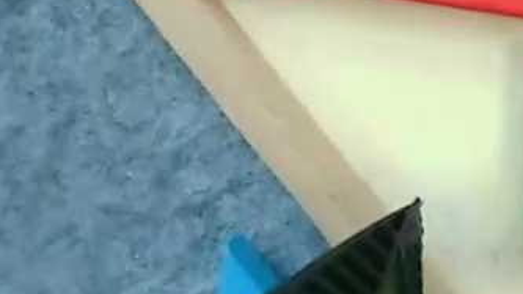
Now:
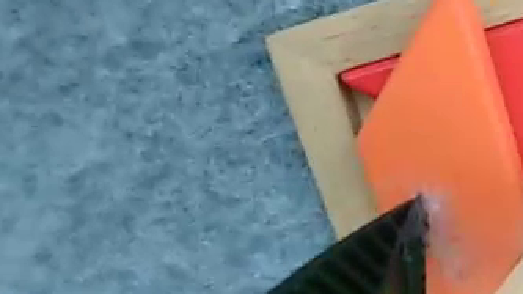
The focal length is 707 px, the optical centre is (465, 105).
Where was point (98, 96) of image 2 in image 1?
out of view
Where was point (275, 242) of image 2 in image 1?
[194, 153]
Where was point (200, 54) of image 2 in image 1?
out of view
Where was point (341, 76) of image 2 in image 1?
out of view
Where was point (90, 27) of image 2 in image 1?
out of view
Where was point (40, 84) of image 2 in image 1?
out of view
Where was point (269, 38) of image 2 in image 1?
out of view
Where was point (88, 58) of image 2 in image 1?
out of view
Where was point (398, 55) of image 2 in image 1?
out of view
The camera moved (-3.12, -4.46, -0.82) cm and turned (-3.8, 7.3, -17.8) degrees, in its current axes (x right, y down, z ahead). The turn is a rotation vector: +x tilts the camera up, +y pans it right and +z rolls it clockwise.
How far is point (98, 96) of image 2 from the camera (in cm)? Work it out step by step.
Match in image 1: out of view, so can't triangulate
Depth by eye ≈ 13.0 cm
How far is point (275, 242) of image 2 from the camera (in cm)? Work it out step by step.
Match in image 1: (194, 153)
Lens distortion: small
With the camera's turn undone = (194, 153) rotated by (3.8, -7.3, 17.8) degrees = (91, 3)
Disparity in y = 3 - 242 = -239 px
Pixels from centre = 3 - 105 = -102 px
Depth = (focal length · move down - pixels from centre · move ahead) / disparity = (707 · (-4.46) - (-102) · (-0.82)) / (-239) = (-3153.22 - 83.64) / (-239) = -3236.86 / (-239) = 13.5 cm
